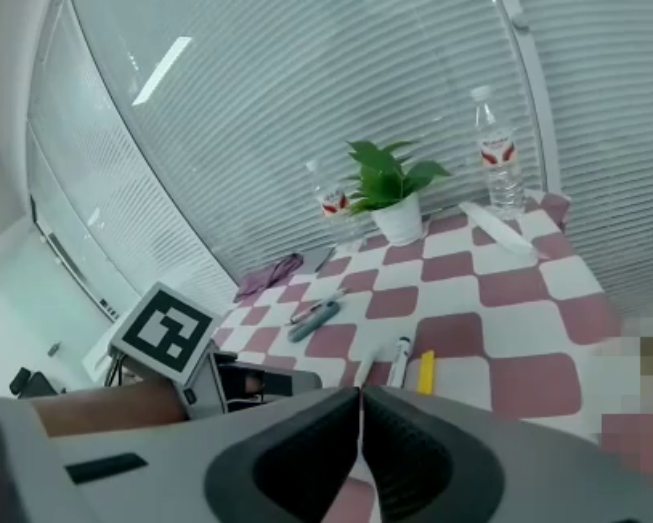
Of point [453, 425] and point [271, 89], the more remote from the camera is point [271, 89].
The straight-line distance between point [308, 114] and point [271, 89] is 11 cm.
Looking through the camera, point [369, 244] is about 57 cm away.
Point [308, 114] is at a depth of 53 cm.
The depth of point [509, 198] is 34 cm.
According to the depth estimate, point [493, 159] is 31 cm from the camera.
